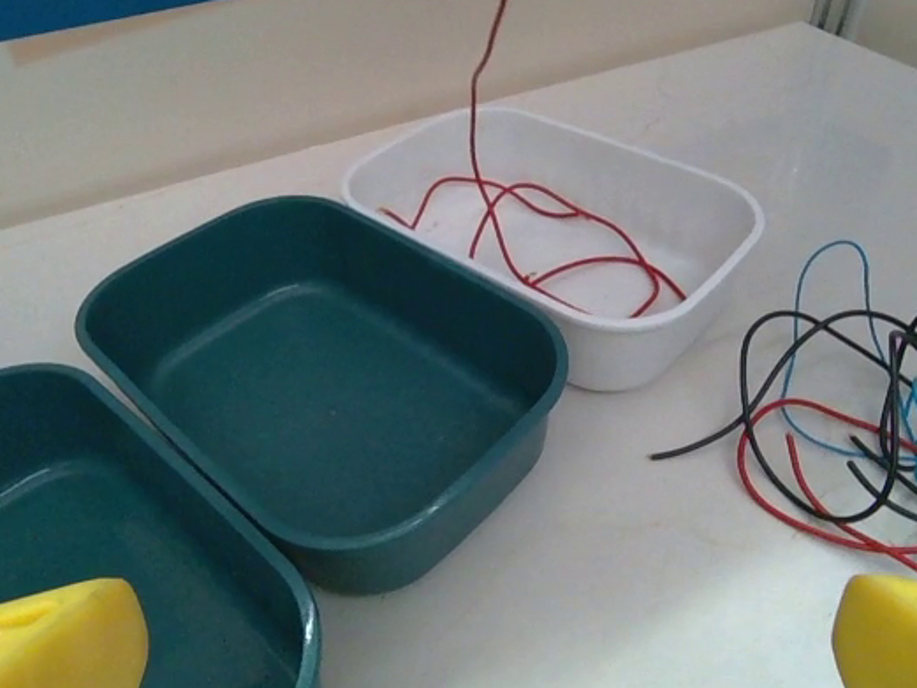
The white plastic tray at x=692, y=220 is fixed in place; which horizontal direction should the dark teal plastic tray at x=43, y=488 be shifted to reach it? Right.
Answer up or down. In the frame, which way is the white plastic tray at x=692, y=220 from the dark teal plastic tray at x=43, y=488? Up.
